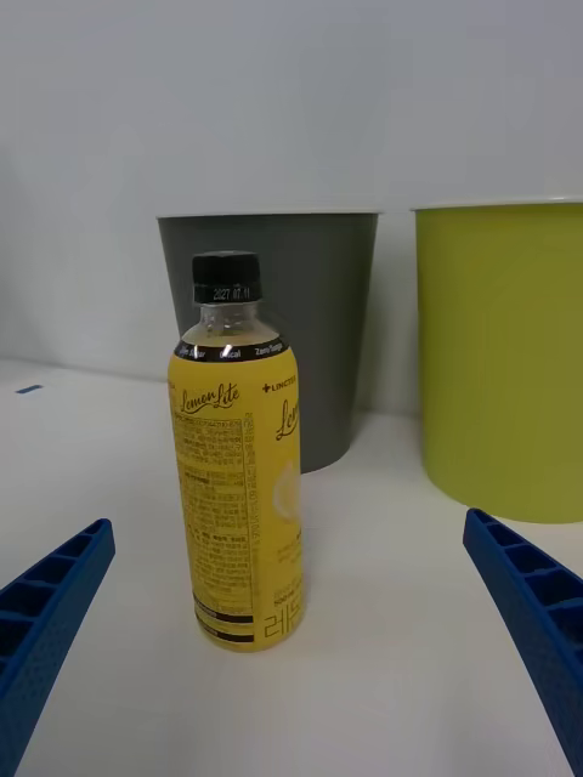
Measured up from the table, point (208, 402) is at 15 cm.
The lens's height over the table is 22 cm.
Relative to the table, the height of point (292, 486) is 10 cm.
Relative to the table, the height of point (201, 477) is 11 cm.
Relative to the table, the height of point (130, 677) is 0 cm.
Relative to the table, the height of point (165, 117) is 34 cm.
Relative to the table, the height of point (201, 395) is 15 cm.
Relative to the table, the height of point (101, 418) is 0 cm.
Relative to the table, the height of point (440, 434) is 5 cm.
